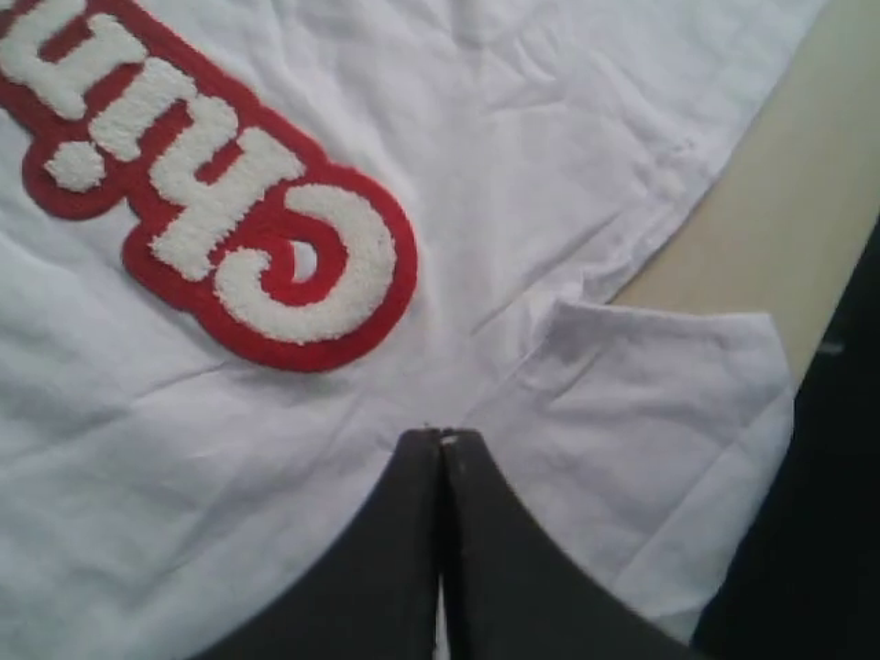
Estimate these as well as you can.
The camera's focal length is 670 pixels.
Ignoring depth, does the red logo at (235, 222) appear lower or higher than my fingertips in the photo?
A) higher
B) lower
A

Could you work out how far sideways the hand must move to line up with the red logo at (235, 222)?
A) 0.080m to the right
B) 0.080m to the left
B

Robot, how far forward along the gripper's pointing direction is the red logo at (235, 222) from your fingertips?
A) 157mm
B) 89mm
A

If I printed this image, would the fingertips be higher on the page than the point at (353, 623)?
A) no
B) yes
B

